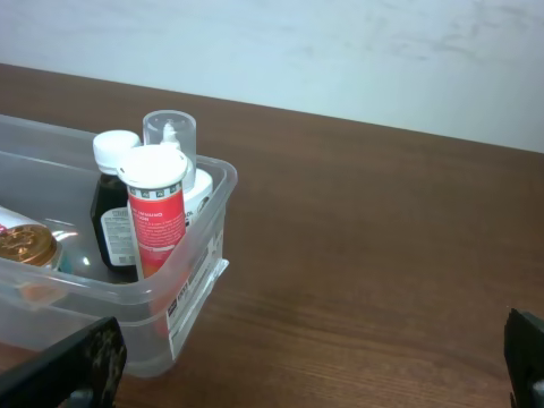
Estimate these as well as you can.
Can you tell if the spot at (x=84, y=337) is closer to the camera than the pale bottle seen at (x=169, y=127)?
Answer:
Yes
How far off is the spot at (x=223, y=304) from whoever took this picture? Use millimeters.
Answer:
I'd estimate 296 mm.
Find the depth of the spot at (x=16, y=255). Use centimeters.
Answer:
I'd estimate 25.4 cm.
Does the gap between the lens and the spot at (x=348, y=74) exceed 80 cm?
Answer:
No
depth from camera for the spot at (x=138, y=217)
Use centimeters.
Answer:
Maybe 19.8 cm.
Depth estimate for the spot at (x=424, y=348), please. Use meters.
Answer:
Its depth is about 0.271 m.
